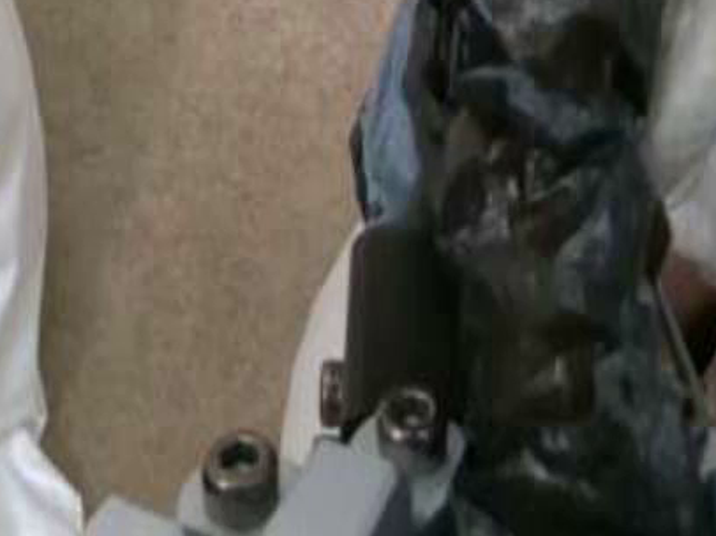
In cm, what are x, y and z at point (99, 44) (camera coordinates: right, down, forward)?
(-14.2, -9.3, 48.0)

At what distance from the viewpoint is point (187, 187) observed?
0.46 meters

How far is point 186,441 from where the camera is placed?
0.41 m

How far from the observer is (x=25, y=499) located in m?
0.37

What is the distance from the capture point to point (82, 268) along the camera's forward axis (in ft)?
1.43

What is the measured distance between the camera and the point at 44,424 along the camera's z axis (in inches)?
15.51

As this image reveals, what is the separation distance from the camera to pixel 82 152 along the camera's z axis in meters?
0.46

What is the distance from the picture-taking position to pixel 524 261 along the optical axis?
90mm

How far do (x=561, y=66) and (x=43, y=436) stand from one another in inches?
14.12

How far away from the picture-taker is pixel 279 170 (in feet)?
1.55

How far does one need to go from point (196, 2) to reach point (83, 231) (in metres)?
0.13

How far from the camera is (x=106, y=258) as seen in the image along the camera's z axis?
0.44m

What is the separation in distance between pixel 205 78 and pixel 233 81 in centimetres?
1.6

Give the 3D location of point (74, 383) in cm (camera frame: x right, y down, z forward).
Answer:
(-13.2, 4.0, 41.3)

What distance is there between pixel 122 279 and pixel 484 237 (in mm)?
369

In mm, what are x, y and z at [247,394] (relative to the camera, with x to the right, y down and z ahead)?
(-54, 45, 429)
